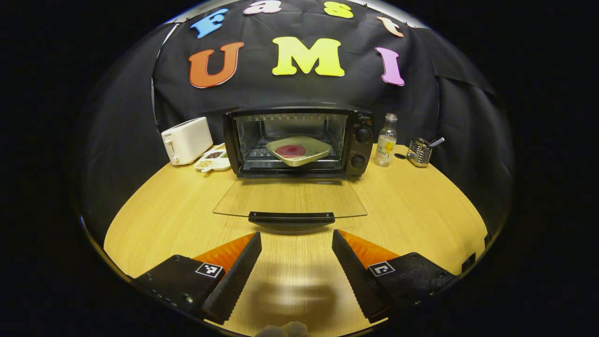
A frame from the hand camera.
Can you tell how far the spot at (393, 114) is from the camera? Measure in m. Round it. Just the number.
0.34
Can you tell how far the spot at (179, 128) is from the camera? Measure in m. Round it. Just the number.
0.35
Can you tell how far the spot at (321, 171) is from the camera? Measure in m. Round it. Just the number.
0.34
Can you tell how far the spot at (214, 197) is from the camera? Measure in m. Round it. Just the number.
0.30
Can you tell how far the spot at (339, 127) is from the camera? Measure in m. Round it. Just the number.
0.33
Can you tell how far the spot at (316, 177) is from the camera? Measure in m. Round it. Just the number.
0.34
